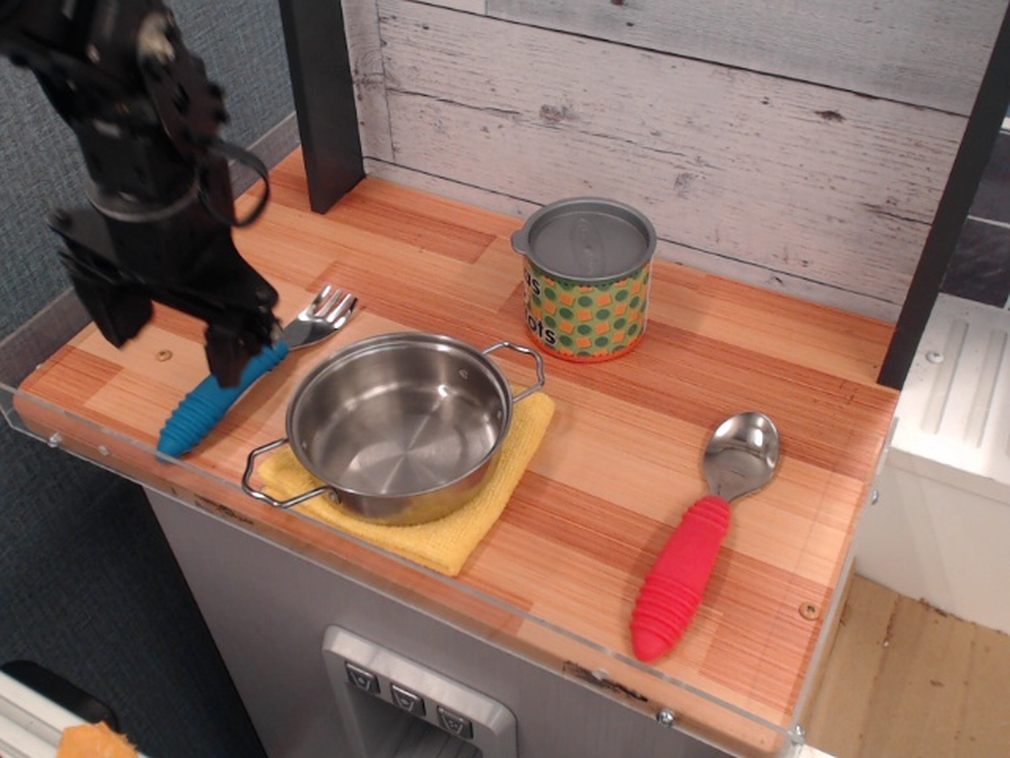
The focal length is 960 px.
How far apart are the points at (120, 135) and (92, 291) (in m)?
0.105
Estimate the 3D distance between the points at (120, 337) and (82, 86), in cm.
16.5
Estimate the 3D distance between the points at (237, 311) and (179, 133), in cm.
9.0
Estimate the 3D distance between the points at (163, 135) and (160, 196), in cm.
2.4
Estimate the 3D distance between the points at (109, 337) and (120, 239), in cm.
7.9
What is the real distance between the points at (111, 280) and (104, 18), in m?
0.165
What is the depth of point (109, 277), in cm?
40.8
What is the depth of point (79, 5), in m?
0.262
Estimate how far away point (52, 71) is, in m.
0.278
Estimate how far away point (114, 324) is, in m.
0.427
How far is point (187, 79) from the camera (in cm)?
31.9
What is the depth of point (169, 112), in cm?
31.3
